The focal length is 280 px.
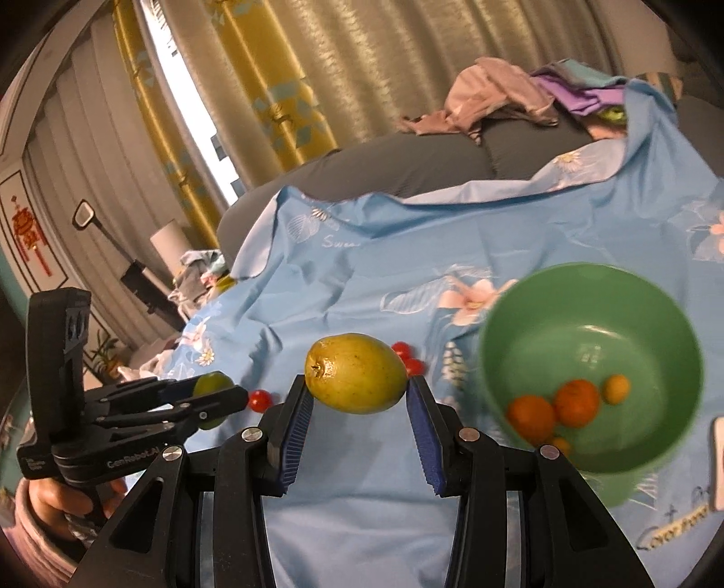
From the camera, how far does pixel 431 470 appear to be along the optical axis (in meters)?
0.073

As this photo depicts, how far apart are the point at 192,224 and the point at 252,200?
712 mm

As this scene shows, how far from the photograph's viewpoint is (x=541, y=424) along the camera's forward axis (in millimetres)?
164

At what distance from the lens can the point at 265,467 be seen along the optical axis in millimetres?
68

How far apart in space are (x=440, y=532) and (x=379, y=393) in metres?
0.133

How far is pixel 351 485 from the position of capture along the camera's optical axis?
8.61 inches

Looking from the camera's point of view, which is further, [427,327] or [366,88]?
[366,88]

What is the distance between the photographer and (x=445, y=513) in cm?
14.8

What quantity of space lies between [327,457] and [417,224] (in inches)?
19.16

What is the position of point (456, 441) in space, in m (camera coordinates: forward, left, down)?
(0.074, -0.029, 0.039)

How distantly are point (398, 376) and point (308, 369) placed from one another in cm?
3.7

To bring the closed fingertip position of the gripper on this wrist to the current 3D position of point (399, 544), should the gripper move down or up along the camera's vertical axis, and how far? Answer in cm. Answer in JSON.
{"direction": "down", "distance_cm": 13.7}

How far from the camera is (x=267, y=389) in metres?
0.364

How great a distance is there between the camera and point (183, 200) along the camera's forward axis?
42.09 inches

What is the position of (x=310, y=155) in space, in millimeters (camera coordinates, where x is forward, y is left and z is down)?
(945, 195, -598)

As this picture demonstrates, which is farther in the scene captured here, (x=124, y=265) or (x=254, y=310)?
(x=124, y=265)

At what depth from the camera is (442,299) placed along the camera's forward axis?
1.062ft

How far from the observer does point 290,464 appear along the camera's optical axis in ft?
0.245

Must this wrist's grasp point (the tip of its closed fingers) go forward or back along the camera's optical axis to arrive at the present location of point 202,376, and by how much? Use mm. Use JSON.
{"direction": "forward", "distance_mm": 52}

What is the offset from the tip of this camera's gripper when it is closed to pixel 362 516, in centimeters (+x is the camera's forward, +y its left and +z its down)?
(4.4, 0.0, 12.3)

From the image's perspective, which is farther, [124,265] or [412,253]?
[124,265]

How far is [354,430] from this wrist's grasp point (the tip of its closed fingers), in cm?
16.4

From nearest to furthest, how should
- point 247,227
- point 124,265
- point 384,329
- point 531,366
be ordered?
point 531,366 → point 384,329 → point 247,227 → point 124,265

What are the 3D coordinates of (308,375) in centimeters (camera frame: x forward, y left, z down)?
(11.1, 2.1, 2.7)

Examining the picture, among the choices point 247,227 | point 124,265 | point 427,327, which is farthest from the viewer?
point 124,265

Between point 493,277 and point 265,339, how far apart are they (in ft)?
1.142

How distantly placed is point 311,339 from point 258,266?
410mm
